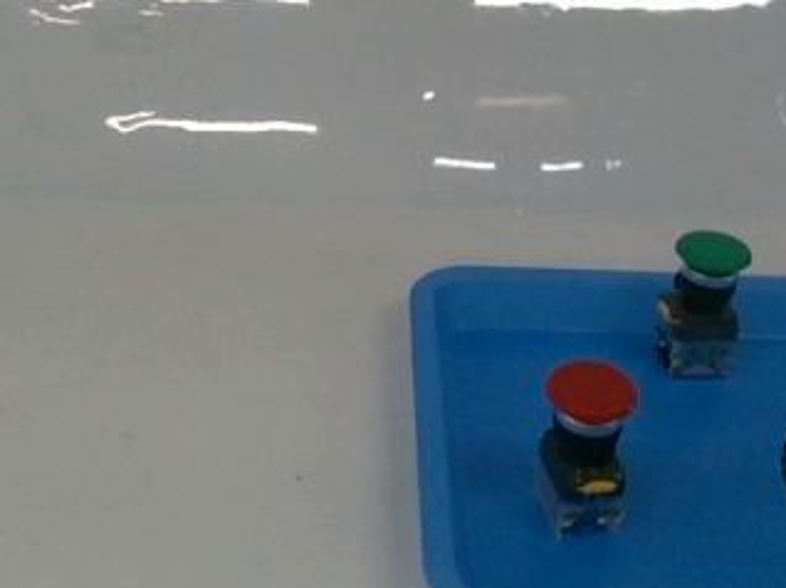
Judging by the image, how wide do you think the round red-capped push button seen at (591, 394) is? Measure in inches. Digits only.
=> 1.5
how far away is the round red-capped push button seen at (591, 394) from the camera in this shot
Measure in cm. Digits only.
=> 42.5
